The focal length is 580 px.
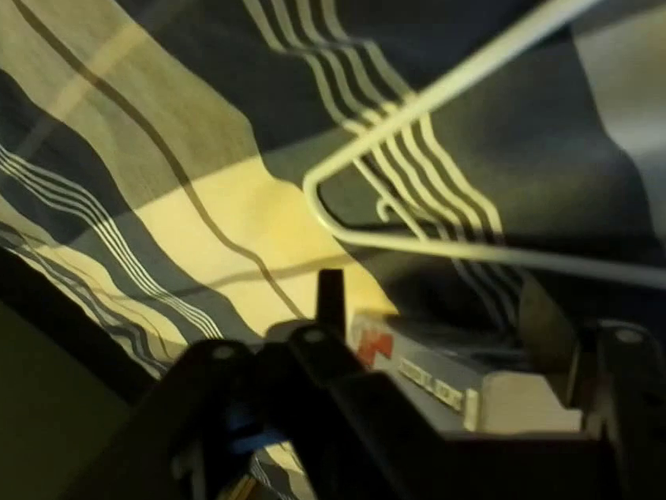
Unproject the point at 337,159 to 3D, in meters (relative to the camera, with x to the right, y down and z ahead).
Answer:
(0.002, -0.041, 0.265)

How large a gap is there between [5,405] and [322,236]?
2195 millimetres

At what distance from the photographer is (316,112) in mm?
248

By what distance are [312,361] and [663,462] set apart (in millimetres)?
61

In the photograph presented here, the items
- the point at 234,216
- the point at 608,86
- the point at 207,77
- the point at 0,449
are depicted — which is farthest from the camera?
the point at 0,449

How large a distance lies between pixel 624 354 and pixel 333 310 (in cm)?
6.5

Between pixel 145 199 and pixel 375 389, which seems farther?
pixel 145 199

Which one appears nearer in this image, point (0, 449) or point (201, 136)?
point (201, 136)

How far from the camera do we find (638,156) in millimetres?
185

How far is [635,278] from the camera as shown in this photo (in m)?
0.216

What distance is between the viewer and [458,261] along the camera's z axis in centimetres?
27.6

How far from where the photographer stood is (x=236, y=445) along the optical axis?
0.117 meters

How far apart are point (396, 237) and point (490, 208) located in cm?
5.9

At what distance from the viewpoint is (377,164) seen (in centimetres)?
25.6

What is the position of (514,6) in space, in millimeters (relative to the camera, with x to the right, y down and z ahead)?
(54, -72, 173)

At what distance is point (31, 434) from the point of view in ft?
7.022

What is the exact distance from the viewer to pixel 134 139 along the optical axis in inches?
13.64
